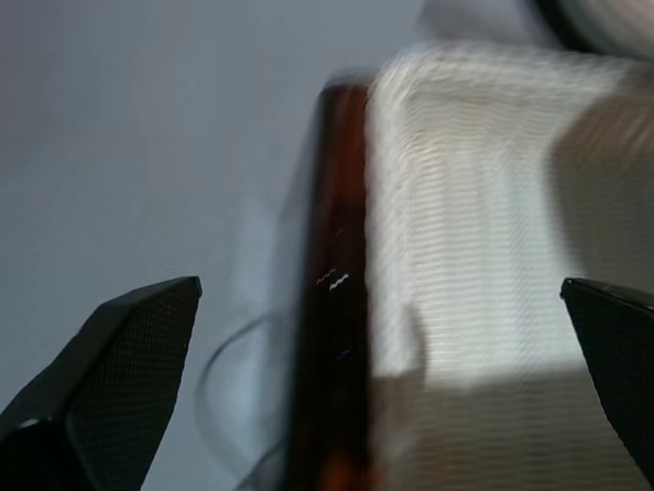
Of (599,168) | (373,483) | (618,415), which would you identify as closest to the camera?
(618,415)

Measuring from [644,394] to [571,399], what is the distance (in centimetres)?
19.8

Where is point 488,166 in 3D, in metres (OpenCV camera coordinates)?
(0.104, -0.051, 0.277)

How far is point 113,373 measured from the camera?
0.230 ft

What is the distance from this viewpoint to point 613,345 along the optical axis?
94 millimetres

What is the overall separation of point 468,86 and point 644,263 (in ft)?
0.548

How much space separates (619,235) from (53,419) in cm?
32.4

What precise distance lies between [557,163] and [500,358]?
5.36 inches

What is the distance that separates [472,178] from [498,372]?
120mm

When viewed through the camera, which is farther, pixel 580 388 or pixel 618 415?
pixel 580 388

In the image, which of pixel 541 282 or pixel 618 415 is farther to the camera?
pixel 541 282

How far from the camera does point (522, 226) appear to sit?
27.3 cm

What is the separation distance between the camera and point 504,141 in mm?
281

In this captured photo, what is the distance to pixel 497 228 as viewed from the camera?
270 mm

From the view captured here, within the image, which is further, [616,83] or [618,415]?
[616,83]

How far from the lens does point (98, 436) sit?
6.5 cm

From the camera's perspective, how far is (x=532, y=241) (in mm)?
272

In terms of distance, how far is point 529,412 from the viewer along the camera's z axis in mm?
250

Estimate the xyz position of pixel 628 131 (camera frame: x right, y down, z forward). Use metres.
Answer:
(0.207, -0.078, 0.292)

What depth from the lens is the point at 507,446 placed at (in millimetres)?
244

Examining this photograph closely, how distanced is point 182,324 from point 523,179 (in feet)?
0.822

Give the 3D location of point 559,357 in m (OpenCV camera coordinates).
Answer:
(0.142, 0.068, 0.259)

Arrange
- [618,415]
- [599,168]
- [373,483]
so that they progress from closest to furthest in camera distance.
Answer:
[618,415] → [373,483] → [599,168]
